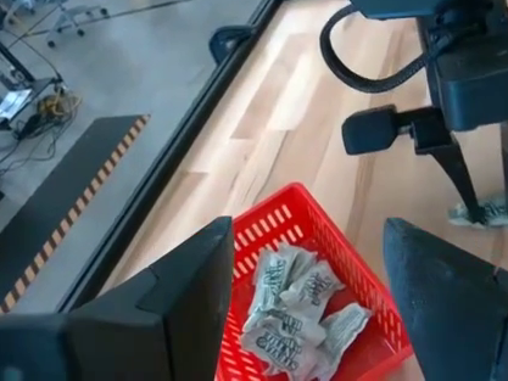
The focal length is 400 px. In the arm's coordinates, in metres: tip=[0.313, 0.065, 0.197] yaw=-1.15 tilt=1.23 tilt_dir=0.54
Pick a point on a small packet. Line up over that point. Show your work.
Small packet: at (307, 296)
Going straight down, the gripper lands: below the image
Gap right in the image ≈ -0.038 m
Gap up in the image ≈ 0.078 m
Image right, in the arm's axes = (cos(yaw), sin(yaw)) = (cos(-1.15), sin(-1.15)) = (0.408, -0.913)
Image up, in the arm's axes = (-sin(yaw), cos(yaw)) = (0.913, 0.408)
Move = gap right × image right + gap up × image up = -0.038 × (0.408, -0.913) + 0.078 × (0.913, 0.408) = (0.056, 0.067) m
New position = tip + move = (0.313, 0.065) + (0.056, 0.067) = (0.369, 0.132) m
Distance to move = √(0.056² + 0.067²) = 0.087 m
Lined up already (within 0.02 m)? 0.087 ≥ 0.02, so no
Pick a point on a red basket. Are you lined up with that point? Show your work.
Red basket: at (288, 218)
Going straight down, the gripper lands: below the image
Gap right in the image ≈ -0.048 m
Gap up in the image ≈ 0.147 m
Image right, in the arm's axes = (cos(yaw), sin(yaw)) = (cos(-1.15), sin(-1.15)) = (0.408, -0.913)
Image up, in the arm's axes = (-sin(yaw), cos(yaw)) = (0.913, 0.408)
Move = gap right × image right + gap up × image up = -0.048 × (0.408, -0.913) + 0.147 × (0.913, 0.408) = (0.115, 0.104) m
New position = tip + move = (0.313, 0.065) + (0.115, 0.104) = (0.428, 0.169) m
Distance to move = √(0.115² + 0.104²) = 0.155 m
Lined up (within 0.02 m)? 0.155 ≥ 0.02, so no
